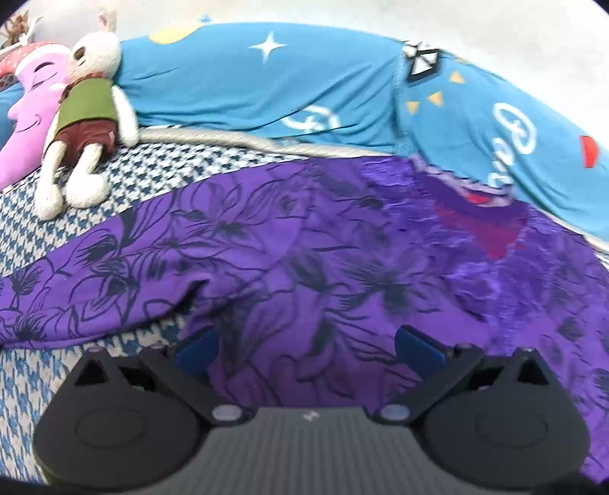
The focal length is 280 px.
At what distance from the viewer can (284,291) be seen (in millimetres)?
183

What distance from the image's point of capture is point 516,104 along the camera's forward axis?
27.3 cm

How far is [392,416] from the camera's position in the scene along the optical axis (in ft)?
0.20

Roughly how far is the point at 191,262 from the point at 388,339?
13.7cm

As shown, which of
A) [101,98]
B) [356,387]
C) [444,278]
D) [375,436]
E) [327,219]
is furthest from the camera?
[101,98]

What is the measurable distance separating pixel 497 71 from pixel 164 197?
50.9 cm

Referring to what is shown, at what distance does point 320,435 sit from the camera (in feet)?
0.18

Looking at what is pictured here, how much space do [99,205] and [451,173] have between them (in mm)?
408

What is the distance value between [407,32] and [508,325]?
42.6 centimetres

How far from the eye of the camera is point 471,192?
29.4cm

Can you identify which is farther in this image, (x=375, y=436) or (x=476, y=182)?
(x=476, y=182)

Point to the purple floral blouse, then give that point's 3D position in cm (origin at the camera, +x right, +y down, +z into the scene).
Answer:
(343,259), at (2.4, -0.2, 21.1)

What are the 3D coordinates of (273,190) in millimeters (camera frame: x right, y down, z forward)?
(-33, -65, 250)

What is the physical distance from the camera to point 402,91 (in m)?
0.30

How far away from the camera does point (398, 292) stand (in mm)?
198

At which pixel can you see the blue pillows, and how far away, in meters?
(286, 84), 0.318 meters

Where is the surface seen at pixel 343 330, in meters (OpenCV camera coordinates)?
(0.020, 0.042, 0.175)

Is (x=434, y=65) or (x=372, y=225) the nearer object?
(x=372, y=225)

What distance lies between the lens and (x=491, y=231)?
0.847 ft
